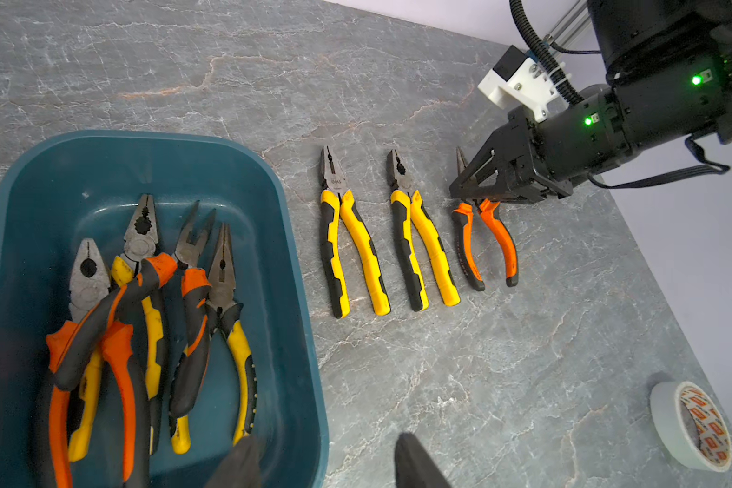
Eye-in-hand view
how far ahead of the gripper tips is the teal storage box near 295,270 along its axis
approximately 5.1 in
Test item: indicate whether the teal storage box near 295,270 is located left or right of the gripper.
left
